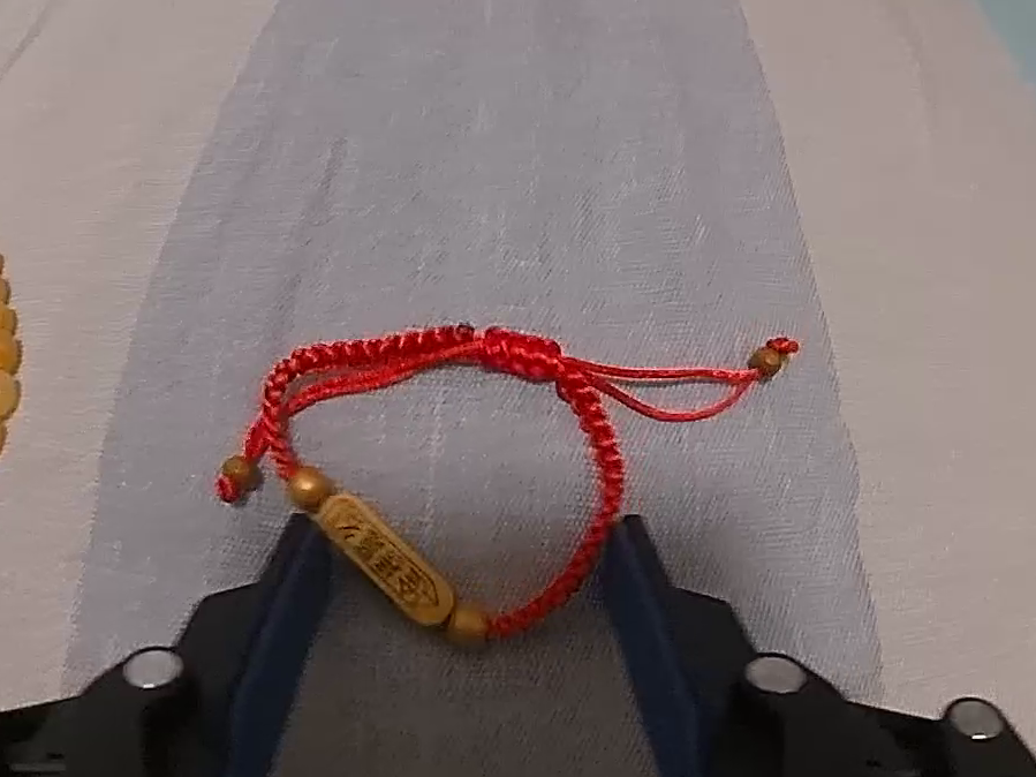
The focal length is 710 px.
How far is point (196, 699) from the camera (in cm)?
6.8
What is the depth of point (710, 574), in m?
0.12
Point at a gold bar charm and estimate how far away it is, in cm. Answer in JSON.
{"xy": [354, 528], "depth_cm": 11.5}
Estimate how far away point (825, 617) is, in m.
0.11
